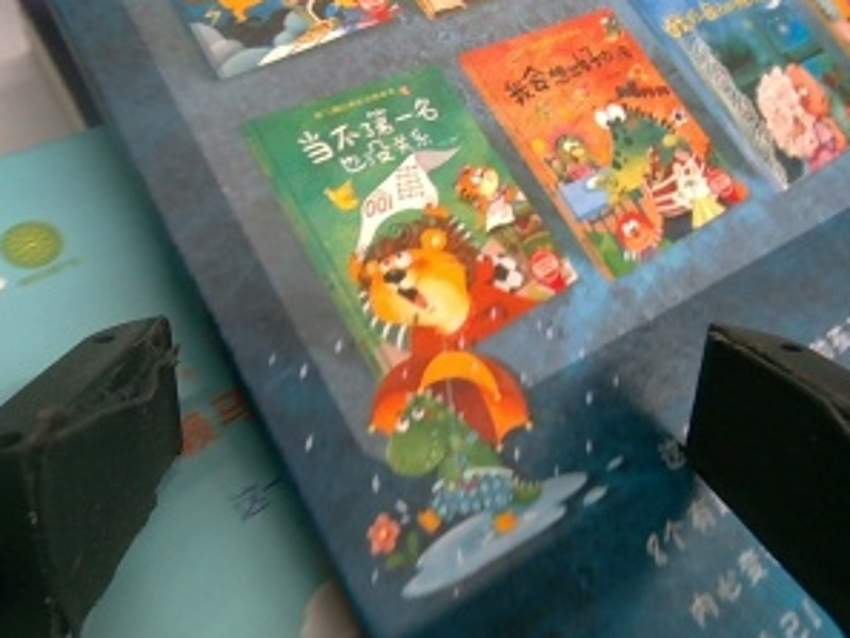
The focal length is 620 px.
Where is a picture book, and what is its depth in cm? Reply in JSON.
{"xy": [631, 167], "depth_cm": 11.9}
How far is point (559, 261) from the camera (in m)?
0.109
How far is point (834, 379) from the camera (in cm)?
7.0
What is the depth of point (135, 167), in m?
0.102
